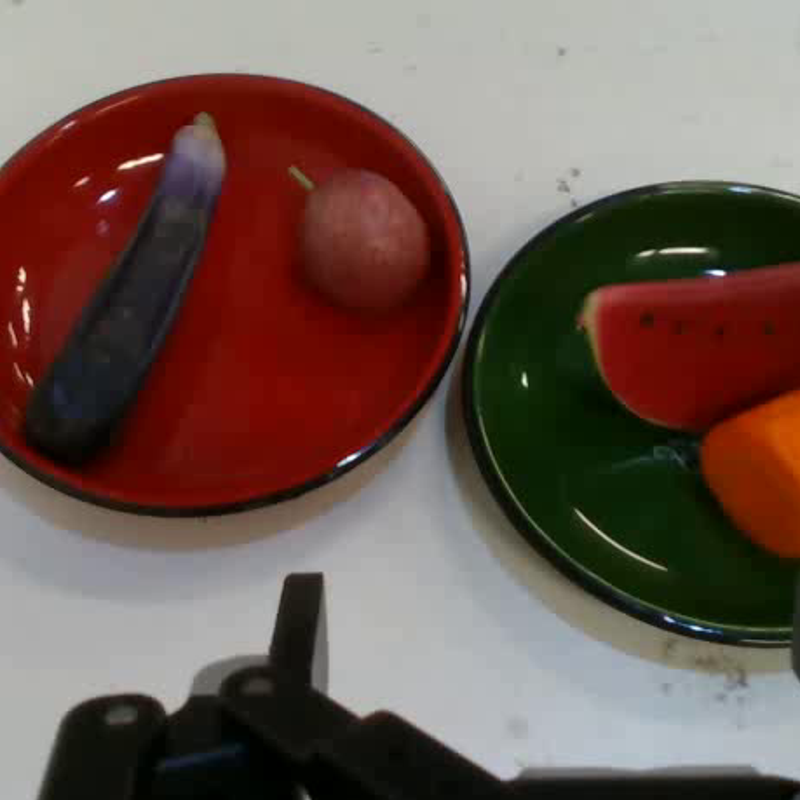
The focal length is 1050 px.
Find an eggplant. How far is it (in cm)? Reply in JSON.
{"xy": [124, 314], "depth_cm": 46.8}
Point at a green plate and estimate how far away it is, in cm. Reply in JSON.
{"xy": [570, 488], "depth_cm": 45.3}
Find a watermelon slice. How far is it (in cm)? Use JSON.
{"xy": [753, 340], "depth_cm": 41.7}
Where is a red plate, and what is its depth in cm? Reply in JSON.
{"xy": [241, 438], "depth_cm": 48.0}
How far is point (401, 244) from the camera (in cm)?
46.9
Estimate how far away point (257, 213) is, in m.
0.538
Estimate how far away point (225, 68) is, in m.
0.589
